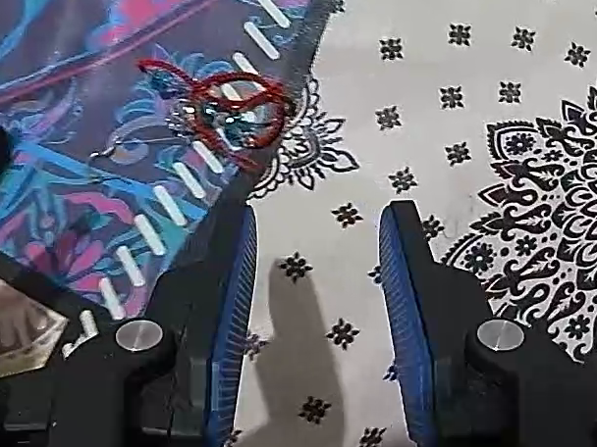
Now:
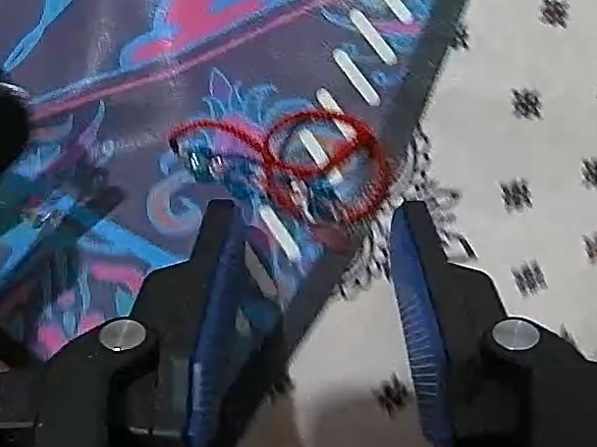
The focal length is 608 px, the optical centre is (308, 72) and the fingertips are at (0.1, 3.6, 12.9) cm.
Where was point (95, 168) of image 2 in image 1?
[68, 126]
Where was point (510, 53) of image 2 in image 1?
[376, 13]
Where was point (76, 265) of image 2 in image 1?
[54, 197]
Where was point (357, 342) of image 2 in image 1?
[268, 230]
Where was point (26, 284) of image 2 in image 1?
[16, 217]
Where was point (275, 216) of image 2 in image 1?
[203, 145]
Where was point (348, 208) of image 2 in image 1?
[257, 137]
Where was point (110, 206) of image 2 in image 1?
[79, 151]
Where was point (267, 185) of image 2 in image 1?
[196, 124]
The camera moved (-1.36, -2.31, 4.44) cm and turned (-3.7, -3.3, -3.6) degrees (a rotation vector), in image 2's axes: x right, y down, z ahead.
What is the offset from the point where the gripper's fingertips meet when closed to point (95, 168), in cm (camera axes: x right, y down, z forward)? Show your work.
Match in image 1: (68, 126)
Lens distortion: significant, but it mostly cancels in the depth
With the camera's turn undone = (68, 126) rotated by (3.7, 3.3, 3.6) degrees = (107, 72)
Shift in y = 72 - 168 = -96 px
Pixels from centre = 72 - 72 = 0 px
Depth = (focal length * move down - pixels from centre * move ahead) / shift = (608 * (-2.31) - 0 * 4.44) / (-96) = (-1404.48 - 0) / (-96) = -1404.48 / (-96) = 14.6 cm
Right of the camera ≈ -5.4 cm
Down from the camera ≈ 2.4 cm
From the fingertips = (right, down, depth) - fingertips = (-5.4, 2.4, 14.6) - (0.1, 3.6, 12.9) = (-5.5, -1.2, 1.7) cm
Would closing now pinch that exact spot? no
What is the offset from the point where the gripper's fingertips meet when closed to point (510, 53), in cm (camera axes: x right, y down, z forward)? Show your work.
Match in image 1: (376, 13)
Lens distortion: small
With the camera's turn undone = (376, 13) rotated by (3.7, 3.3, 3.6) degrees = (417, -22)
Shift in x = 417 - 510 = -93 px
Pixels from centre = 417 - 308 = 109 px
Depth = (focal length * move right - pixels from centre * move ahead) / shift = (608 * (-1.36) - 109 * 4.44) / (-93) = (-826.88 - 483.96) / (-93) = -1310.84 / (-93) = 14.1 cm
Right of the camera ≈ 4.9 cm
Down from the camera ≈ -0.5 cm
From the fingertips = (right, down, depth) - fingertips = (4.9, -0.5, 14.1) - (0.1, 3.6, 12.9) = (4.8, -4.1, 1.2) cm
Would closing now pinch that exact spot? no
